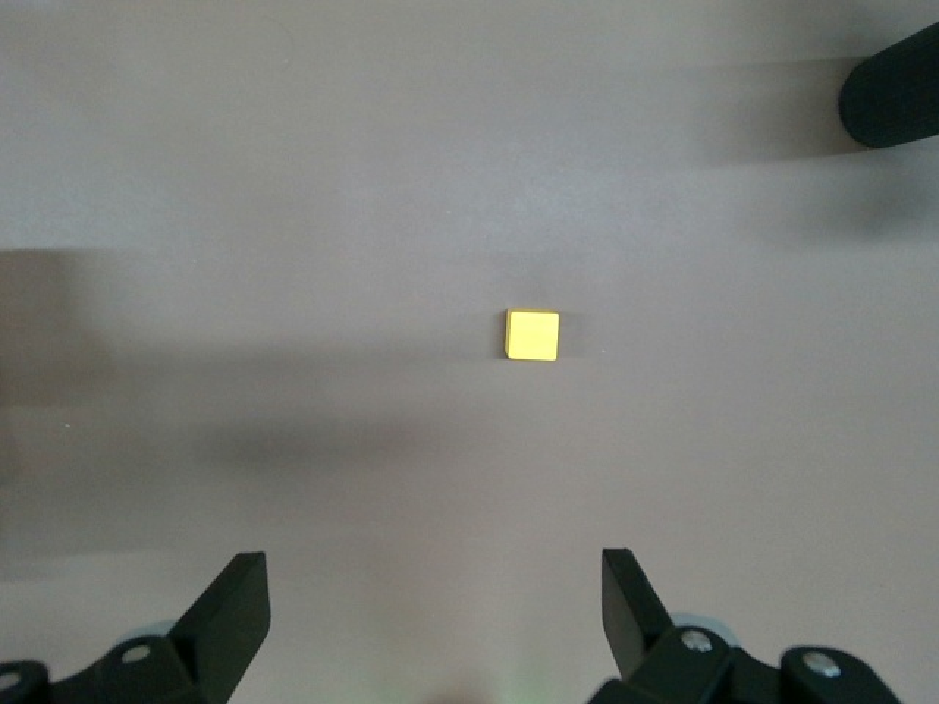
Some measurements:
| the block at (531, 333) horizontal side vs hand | right |
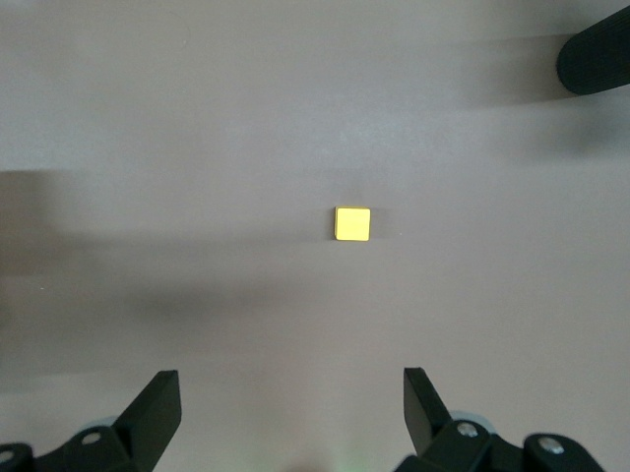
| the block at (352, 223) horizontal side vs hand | right |
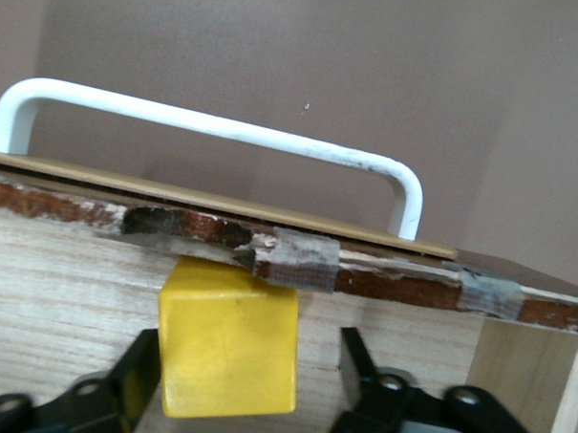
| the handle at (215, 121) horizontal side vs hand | left |
